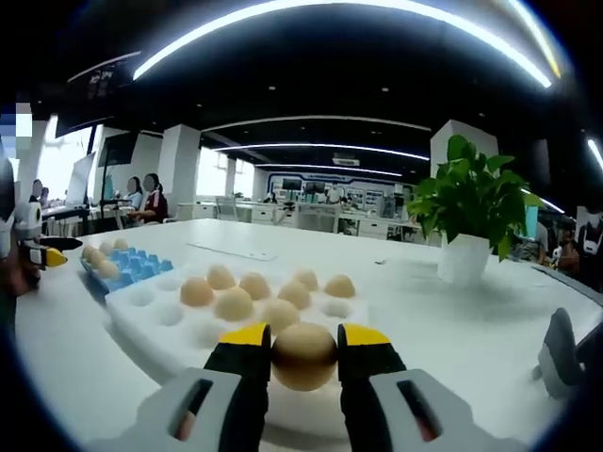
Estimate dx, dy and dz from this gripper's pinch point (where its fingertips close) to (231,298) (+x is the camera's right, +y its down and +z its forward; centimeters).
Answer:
(-8.5, 1.1, 5.5)

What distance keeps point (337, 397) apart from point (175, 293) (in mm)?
212

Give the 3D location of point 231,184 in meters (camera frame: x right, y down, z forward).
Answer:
(-2.260, -1.523, 5.691)

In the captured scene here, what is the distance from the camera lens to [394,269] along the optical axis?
0.486 meters

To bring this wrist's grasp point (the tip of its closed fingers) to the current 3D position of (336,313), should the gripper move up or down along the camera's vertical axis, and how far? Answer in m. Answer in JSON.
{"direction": "down", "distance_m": 0.036}

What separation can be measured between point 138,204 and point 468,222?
3.000 meters

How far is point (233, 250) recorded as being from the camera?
54.5cm

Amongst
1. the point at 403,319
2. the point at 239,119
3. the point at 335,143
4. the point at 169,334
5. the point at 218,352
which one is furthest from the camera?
the point at 335,143

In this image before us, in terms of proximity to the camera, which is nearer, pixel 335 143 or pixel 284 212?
pixel 284 212

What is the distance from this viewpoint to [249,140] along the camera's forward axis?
5019mm

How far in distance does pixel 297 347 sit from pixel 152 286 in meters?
0.225

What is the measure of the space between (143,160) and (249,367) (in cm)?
548.2

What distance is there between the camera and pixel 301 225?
2.087 metres

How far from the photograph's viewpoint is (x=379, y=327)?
22.8 centimetres

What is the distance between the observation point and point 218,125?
3.782 metres

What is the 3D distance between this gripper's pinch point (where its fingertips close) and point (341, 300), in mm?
123

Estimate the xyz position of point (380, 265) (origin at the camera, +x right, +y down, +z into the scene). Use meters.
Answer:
(0.211, 0.088, 0.524)

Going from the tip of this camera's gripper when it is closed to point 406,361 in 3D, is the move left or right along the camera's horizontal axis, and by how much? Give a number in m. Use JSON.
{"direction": "right", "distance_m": 0.096}

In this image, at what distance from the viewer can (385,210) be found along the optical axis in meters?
3.183

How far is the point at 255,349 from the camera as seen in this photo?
75 mm

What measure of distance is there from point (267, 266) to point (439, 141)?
377.6 centimetres

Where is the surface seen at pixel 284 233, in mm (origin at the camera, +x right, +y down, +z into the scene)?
(-97, -2, 929)

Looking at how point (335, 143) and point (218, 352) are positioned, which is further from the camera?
point (335, 143)

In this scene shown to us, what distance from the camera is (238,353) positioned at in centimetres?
7.1

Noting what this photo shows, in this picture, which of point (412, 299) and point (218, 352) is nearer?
point (218, 352)

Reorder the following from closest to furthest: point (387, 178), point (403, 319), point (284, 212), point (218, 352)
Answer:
point (218, 352) → point (403, 319) → point (284, 212) → point (387, 178)

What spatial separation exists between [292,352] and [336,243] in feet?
2.362
